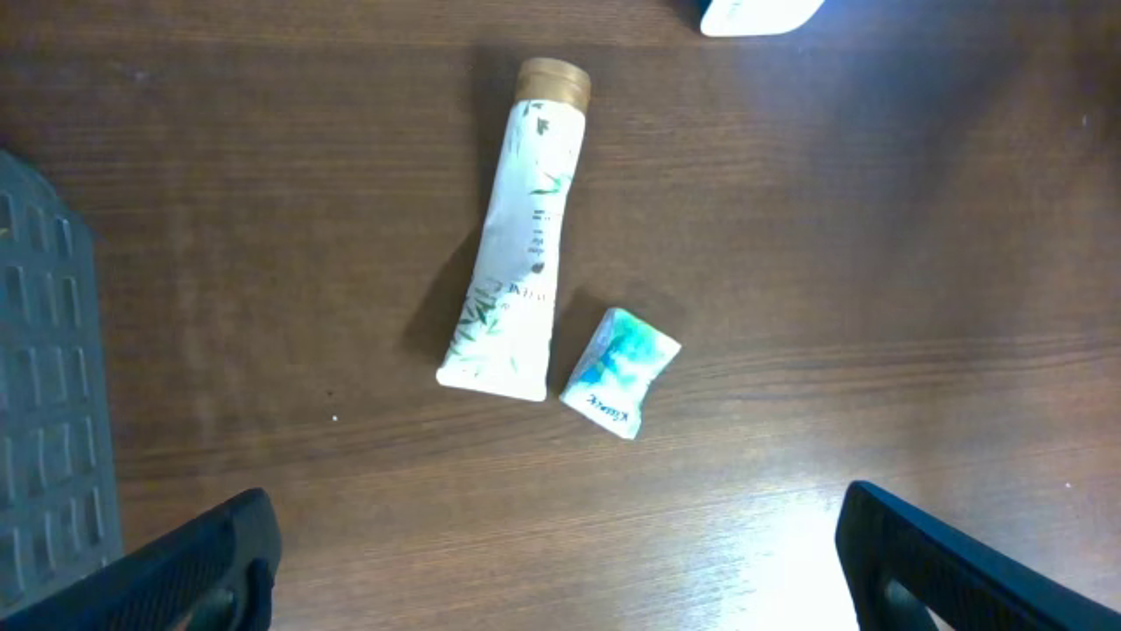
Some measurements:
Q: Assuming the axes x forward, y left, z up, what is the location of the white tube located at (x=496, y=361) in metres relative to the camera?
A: [0.354, 0.041, -0.028]
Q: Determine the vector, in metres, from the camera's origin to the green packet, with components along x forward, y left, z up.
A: [0.365, -0.042, -0.023]
